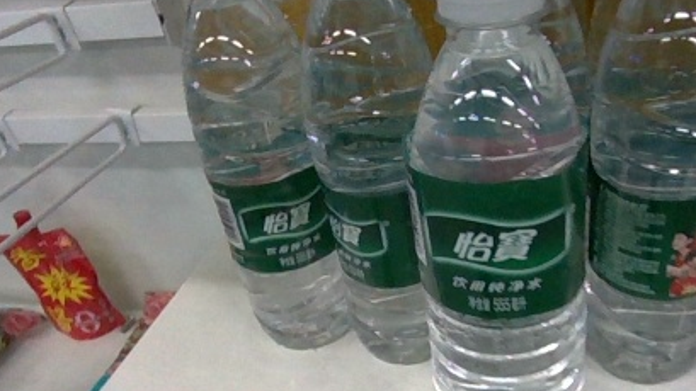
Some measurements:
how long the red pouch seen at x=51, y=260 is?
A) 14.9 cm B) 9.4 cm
A
